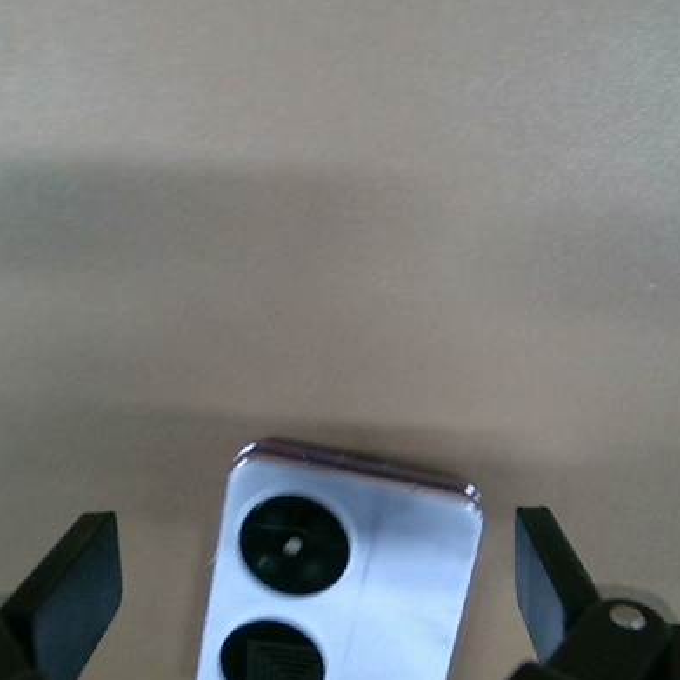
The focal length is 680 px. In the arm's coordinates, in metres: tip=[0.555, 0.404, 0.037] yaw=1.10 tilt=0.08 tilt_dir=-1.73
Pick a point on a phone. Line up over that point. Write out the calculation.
Phone: at (348, 550)
Going straight down, the gripper lands at: (328, 481)
Offset right in the image ≈ 0.006 m
Offset up in the image ≈ -0.020 m
Image right, in the arm's axes = (cos(yaw), sin(yaw)) = (cos(1.10), sin(1.10)) = (0.454, 0.891)
Image up, in the arm's axes = (-sin(yaw), cos(yaw)) = (-0.891, 0.454)
Move = offset right × image right + offset up × image up = 0.006 × (0.454, 0.891) + (-0.020) × (-0.891, 0.454) = (0.021, -0.004) m
New position = tip + move = (0.555, 0.404) + (0.021, -0.004) = (0.576, 0.400) m
Length of the move = √(0.021² + (-0.004)²) = 0.021 m
Lined up before the move (within 0.02 m)? 0.021 ≥ 0.02, so no
